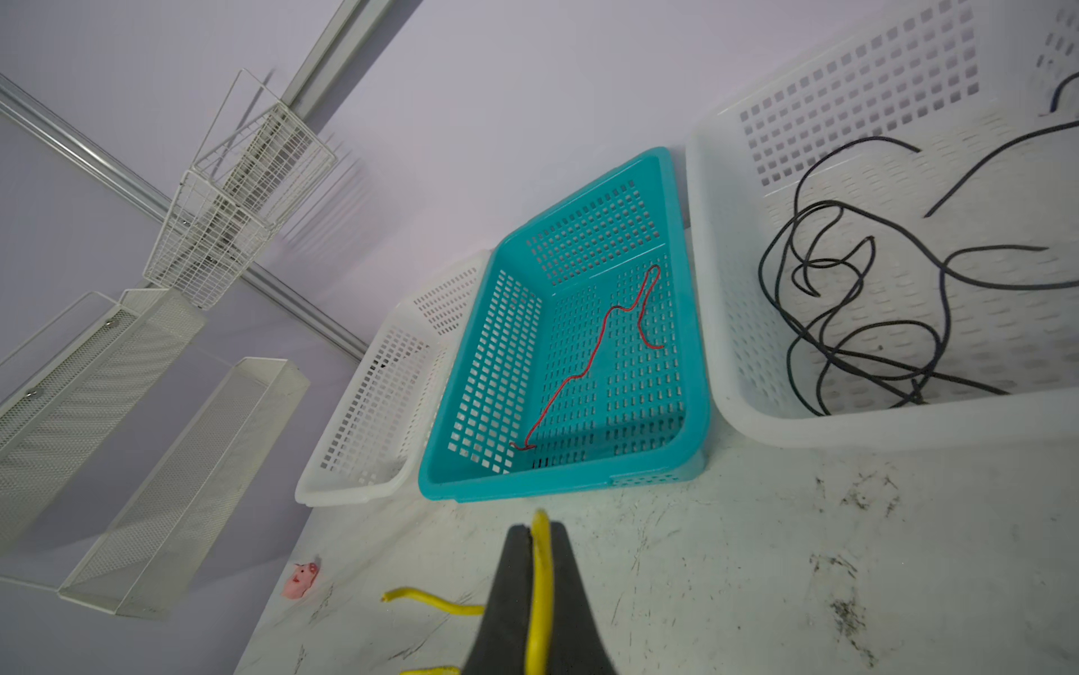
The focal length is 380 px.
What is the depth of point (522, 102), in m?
0.436
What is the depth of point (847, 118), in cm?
35.7
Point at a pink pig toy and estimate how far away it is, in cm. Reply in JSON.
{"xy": [305, 572], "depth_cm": 54.4}
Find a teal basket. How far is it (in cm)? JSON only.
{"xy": [624, 430], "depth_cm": 36.3}
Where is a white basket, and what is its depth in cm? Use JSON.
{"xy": [368, 451], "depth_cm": 57.9}
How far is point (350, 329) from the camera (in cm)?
84.3
